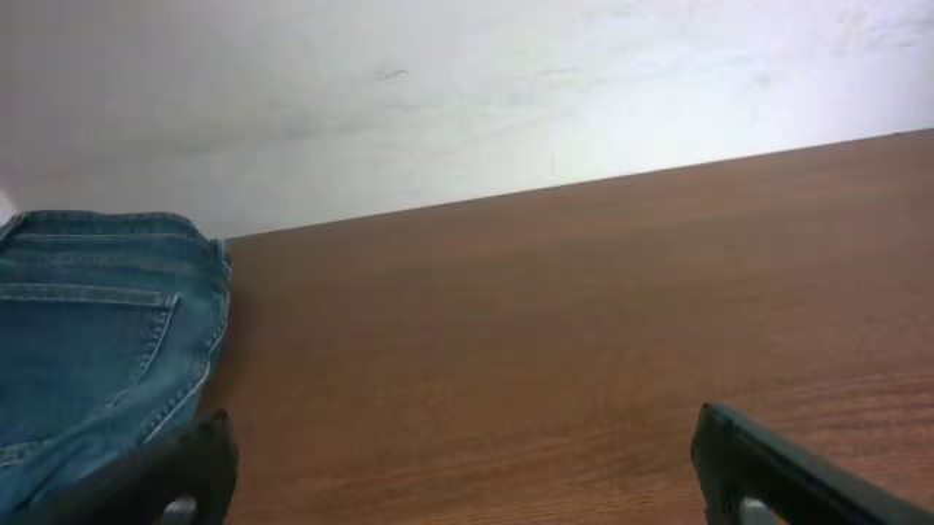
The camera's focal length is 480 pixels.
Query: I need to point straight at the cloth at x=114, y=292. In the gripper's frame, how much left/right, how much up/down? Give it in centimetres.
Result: 29.2 to the left and 12.0 down
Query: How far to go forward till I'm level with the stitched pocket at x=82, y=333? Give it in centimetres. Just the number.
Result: 23.0
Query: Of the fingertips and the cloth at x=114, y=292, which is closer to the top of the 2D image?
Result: the cloth at x=114, y=292
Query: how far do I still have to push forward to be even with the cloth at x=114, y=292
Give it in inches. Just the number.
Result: 10.5
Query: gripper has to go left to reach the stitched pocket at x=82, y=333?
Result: yes
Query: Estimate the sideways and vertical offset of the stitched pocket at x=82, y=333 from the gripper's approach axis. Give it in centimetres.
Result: 29.8 to the left and 13.6 down
